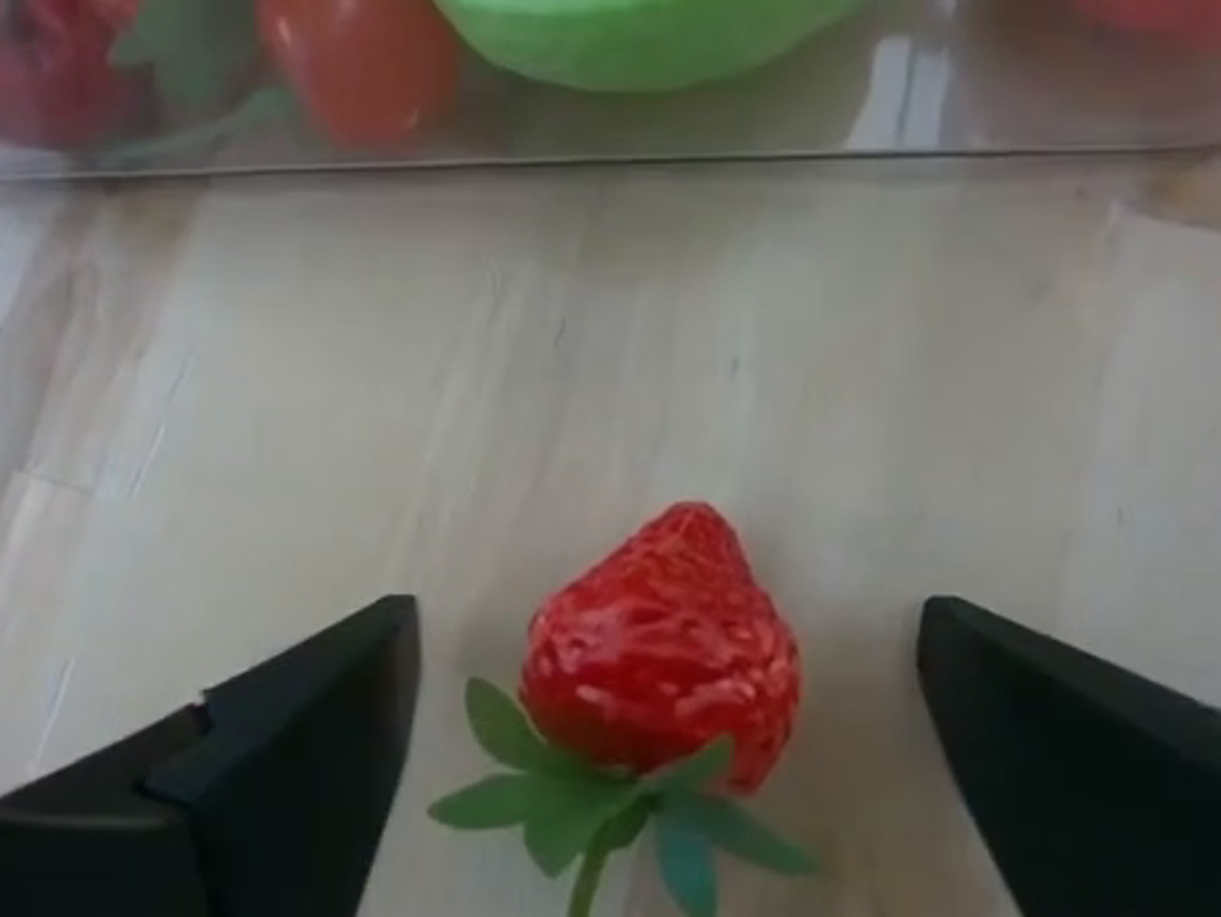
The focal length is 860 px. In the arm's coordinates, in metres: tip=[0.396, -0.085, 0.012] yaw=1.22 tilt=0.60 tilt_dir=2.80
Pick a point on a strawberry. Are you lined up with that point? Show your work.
Strawberry: at (659, 669)
Where the gripper would land if lowered straight down: (673, 632)
Gap right in the picture ≈ -0.003 m
Gap up in the picture ≈ -0.005 m
Picture right, in the arm's axes = (cos(yaw), sin(yaw)) = (cos(1.22), sin(1.22)) = (0.344, 0.939)
Picture up, in the arm's axes = (-sin(yaw), cos(yaw)) = (-0.939, 0.344)
Move = gap right · picture right + gap up · picture up = -0.003 · (0.344, 0.939) + (-0.005) · (-0.939, 0.344) = (0.004, -0.005) m
New position = tip + move = (0.396, -0.085) + (0.004, -0.005) = (0.400, -0.090) m
Distance to move = √(0.004² + (-0.005)²) = 0.006 m
Lined up (within 0.02 m)? 0.006 < 0.02, so yes
